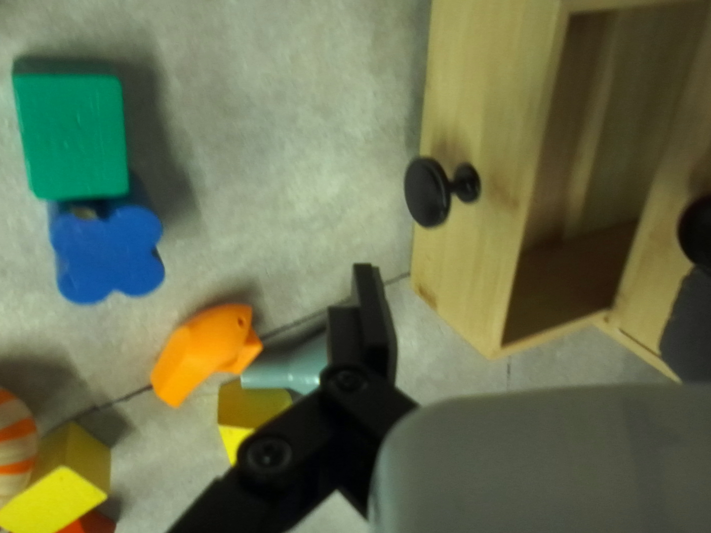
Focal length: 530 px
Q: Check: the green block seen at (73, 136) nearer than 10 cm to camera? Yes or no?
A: no
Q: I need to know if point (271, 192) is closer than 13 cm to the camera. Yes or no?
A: no
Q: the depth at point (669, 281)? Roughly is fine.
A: approximately 25 cm
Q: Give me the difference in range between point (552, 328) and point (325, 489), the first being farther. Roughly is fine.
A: approximately 16 cm
